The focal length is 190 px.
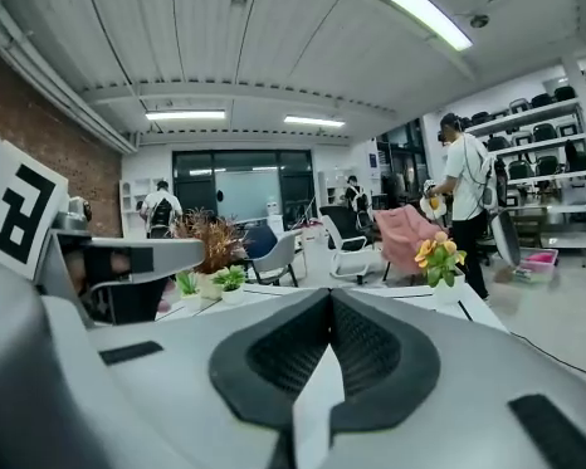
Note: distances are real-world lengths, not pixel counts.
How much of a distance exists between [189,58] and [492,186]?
10.825 ft

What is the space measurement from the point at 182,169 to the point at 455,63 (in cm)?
530.8

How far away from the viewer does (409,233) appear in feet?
6.499

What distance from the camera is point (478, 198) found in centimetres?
94.8

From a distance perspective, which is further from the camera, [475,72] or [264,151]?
[264,151]

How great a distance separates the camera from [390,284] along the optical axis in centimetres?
192.8

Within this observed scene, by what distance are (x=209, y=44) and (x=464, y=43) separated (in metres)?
2.742

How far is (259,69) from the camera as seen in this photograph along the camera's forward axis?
194.5 cm

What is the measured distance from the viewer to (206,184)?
4.131 metres

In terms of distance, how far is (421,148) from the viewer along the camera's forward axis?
4.357m

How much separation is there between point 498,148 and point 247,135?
15.761 feet

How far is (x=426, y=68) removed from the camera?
1612mm

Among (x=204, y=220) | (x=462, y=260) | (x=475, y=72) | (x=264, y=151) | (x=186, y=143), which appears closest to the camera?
(x=462, y=260)

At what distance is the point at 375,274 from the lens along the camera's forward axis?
2219 millimetres

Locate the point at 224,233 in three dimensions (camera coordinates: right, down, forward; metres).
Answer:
(-0.210, 0.000, 0.587)

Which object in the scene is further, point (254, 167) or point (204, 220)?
point (254, 167)

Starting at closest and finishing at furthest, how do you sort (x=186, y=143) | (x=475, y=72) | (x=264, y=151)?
(x=475, y=72), (x=186, y=143), (x=264, y=151)

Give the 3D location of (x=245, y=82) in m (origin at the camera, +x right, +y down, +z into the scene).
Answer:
(-0.774, -2.105, 2.193)

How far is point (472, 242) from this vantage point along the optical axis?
1064mm

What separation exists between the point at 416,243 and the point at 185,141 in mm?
4664

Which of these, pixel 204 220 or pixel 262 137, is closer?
pixel 204 220

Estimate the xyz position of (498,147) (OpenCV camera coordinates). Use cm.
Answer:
(277.0, -107.4, 146.1)

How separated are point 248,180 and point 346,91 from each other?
2930mm
